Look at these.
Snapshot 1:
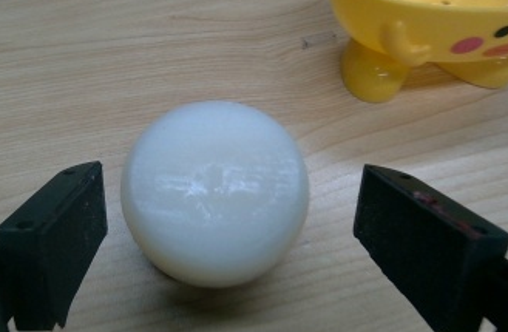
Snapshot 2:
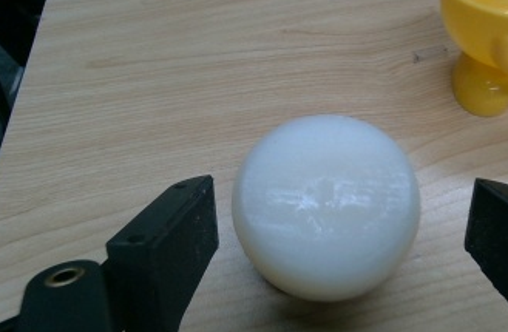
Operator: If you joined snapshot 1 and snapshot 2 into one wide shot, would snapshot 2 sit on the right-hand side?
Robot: no
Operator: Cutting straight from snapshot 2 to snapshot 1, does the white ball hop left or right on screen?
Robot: left
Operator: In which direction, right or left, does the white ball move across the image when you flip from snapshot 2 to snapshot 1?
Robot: left
